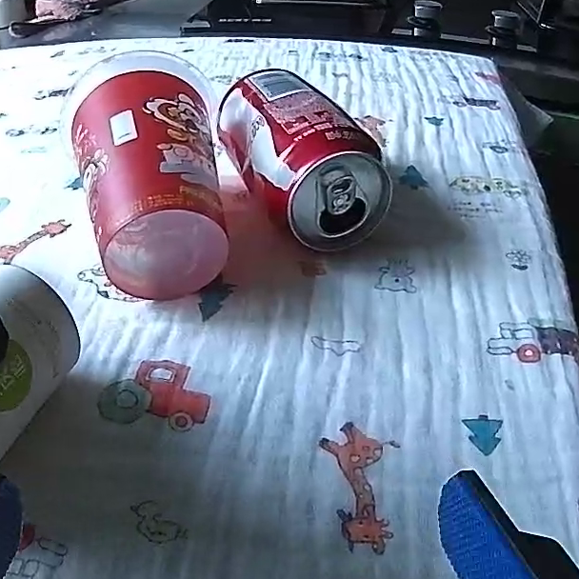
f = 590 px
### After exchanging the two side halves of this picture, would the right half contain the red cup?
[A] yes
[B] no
A

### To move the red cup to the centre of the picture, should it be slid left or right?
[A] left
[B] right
B

